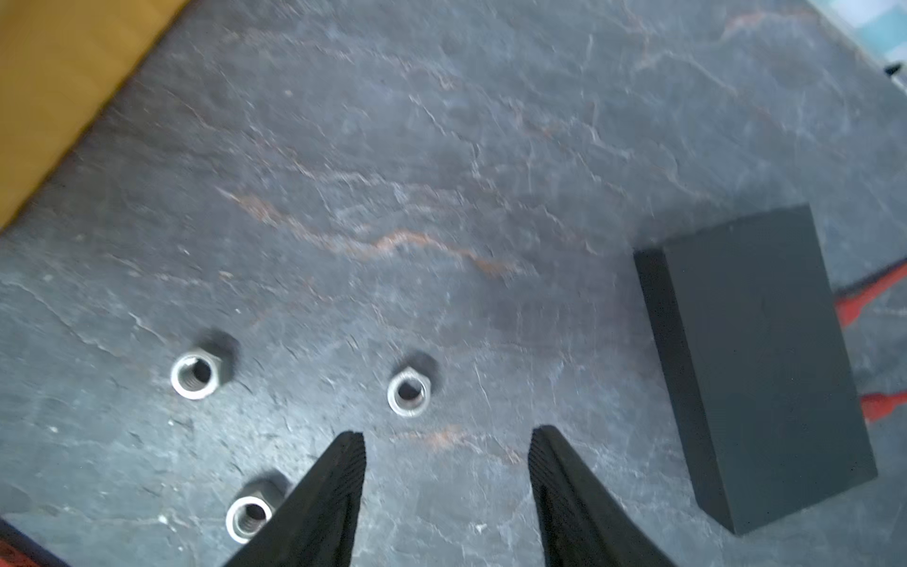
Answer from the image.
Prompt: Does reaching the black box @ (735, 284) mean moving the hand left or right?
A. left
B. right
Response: B

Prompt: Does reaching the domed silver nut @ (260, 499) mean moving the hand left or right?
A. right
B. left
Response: B

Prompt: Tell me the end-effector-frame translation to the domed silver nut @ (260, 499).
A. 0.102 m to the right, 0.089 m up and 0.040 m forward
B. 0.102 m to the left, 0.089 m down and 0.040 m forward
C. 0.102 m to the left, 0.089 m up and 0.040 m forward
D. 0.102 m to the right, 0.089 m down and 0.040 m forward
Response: B

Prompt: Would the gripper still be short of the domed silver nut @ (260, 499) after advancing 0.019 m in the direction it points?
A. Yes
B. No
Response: A

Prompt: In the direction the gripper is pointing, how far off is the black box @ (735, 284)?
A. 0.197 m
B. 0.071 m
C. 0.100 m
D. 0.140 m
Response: C

